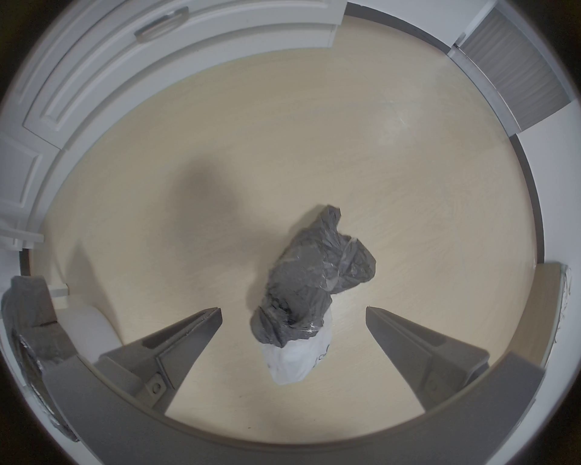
How far away does point x=256, y=269 sit from the point where this was shot?
a: 0.204 m b: 0.098 m
a

Is the camera more than 0.1 m away from point x=305, y=254?
a: Yes b: No
a

Is it point x=282, y=101 or point x=228, y=234 that's closer to the camera?
a: point x=228, y=234 b: point x=282, y=101
a

How far from the camera would you say point x=239, y=135 is?
a: 1.020 m b: 0.477 m c: 0.223 m
c

What's the depth of point x=240, y=175 in this frame?
a: 0.111 m b: 0.216 m
b

Along the viewing direction, how far away is point x=216, y=182?
a: 0.212 m b: 0.115 m
a

